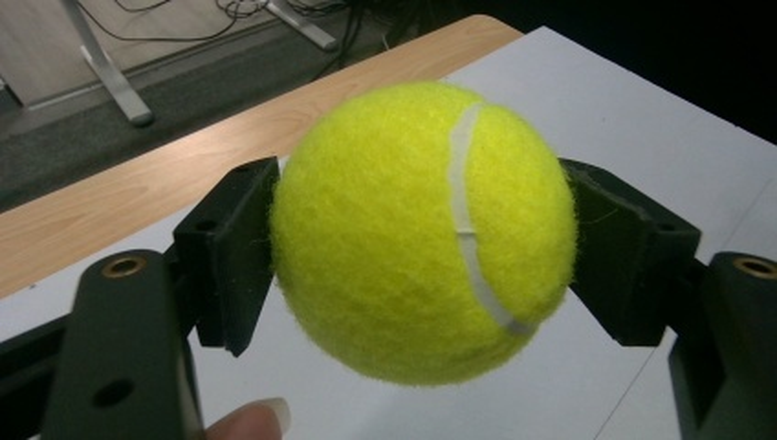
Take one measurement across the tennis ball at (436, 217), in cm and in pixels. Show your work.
Actual size ≈ 6.8 cm
Endpoints: (313, 341), (528, 126)
Size in pixels = √((528 − 313)² + (341 − 126)²) = 304 px
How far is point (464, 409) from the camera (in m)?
0.231
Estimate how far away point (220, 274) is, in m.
0.077
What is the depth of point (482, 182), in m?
0.076
